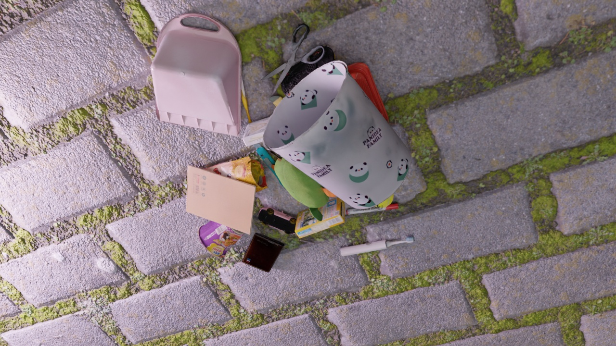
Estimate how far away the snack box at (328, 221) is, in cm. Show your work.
Opposite edges: (295, 226), (345, 208)
Actual span ≈ 14.7 cm
Span in pixels = √((345 − 295)² + (226 − 208)²) = 53 px
Focal length ≈ 440 px
Distance = focal length × actual span / span in pixels = 440 × 14.7 / 53 = 122.0 cm
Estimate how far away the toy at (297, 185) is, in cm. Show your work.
Opposite edges: (274, 161), (322, 206)
Actual span ≈ 16.3 cm
Span in pixels = √((322 − 274)² + (206 − 161)²) = 66 px
Distance = focal length × actual span / span in pixels = 440 × 16.3 / 66 = 108.7 cm
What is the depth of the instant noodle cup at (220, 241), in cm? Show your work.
Opposite edges: (199, 228), (235, 243)
Actual span ≈ 11.4 cm
Span in pixels = √((235 − 199)² + (243 − 228)²) = 39 px
Distance = focal length × actual span / span in pixels = 440 × 11.4 / 39 = 128.6 cm
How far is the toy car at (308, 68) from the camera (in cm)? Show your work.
Opposite edges: (281, 86), (332, 49)
Actual span ≈ 14.5 cm
Span in pixels = √((332 − 281)² + (86 − 49)²) = 63 px
Distance = focal length × actual span / span in pixels = 440 × 14.5 / 63 = 101.3 cm
